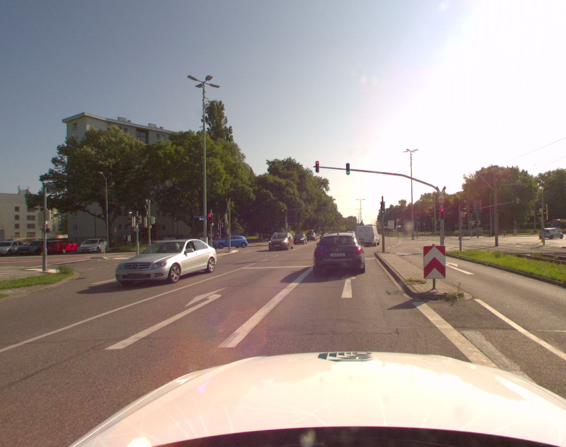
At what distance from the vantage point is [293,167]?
217ft

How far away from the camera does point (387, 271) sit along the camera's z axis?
11375 millimetres

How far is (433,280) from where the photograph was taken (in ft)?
28.1

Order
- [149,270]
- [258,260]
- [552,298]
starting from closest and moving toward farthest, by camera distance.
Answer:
[552,298], [149,270], [258,260]

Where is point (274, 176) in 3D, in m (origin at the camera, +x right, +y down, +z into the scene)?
(-0.91, -8.13, 59.39)

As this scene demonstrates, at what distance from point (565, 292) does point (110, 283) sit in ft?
45.6

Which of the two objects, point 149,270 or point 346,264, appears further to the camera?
point 149,270

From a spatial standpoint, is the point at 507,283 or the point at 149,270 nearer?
the point at 507,283

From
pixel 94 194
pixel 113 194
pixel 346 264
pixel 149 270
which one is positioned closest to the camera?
pixel 346 264

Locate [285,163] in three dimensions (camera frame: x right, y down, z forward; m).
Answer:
(0.97, -11.75, 66.60)

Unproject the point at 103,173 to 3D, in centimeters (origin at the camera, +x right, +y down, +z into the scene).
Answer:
(-2301, -651, 4858)

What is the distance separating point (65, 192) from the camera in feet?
178

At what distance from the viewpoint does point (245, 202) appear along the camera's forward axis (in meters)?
65.4

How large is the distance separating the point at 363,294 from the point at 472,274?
4.99 metres

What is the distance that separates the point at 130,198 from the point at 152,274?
43.4 meters

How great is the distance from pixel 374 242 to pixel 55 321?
26.0 metres

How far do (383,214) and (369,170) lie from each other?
5.23 metres

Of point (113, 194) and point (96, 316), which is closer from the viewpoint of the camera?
point (96, 316)

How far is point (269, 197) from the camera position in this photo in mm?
54889

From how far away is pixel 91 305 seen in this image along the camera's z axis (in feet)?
27.8

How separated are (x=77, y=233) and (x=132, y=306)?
67634 millimetres

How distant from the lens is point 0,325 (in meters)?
7.10

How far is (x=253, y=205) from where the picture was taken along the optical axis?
56217mm
